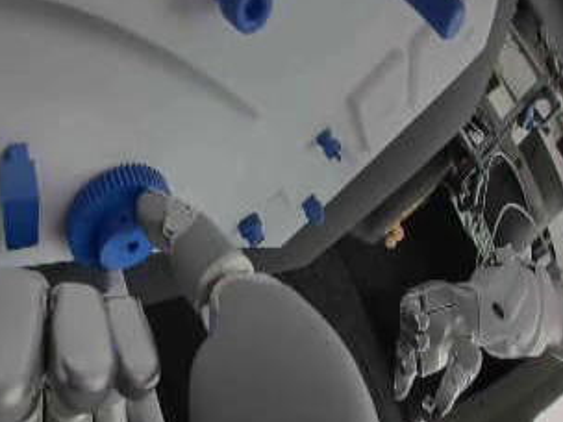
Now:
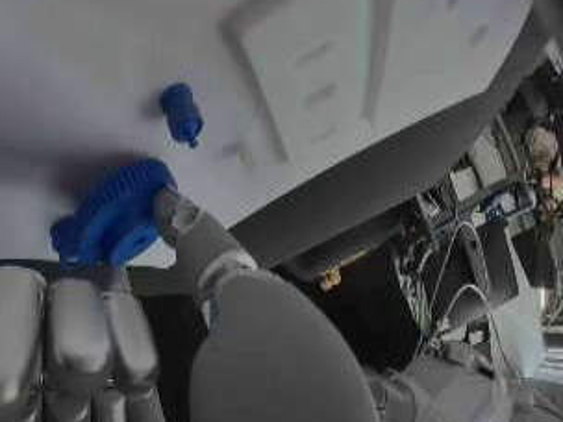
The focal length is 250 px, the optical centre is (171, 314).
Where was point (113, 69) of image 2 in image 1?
[304, 130]
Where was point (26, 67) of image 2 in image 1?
[275, 132]
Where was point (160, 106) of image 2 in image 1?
[314, 142]
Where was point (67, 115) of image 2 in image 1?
[279, 154]
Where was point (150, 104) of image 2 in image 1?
[311, 142]
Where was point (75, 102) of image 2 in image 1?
[284, 147]
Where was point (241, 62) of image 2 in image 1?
[350, 113]
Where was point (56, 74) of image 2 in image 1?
[284, 135]
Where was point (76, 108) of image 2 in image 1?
[284, 149]
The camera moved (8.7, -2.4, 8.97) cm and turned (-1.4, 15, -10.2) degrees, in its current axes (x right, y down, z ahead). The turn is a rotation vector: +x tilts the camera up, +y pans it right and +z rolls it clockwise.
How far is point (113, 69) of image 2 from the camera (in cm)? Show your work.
Match in image 1: (304, 130)
Lens distortion: too large to triangulate
Depth by eye ≈ 6.7 cm
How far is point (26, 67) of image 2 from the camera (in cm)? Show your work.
Match in image 1: (275, 132)
Lens distortion: too large to triangulate
Depth by eye ≈ 5.4 cm
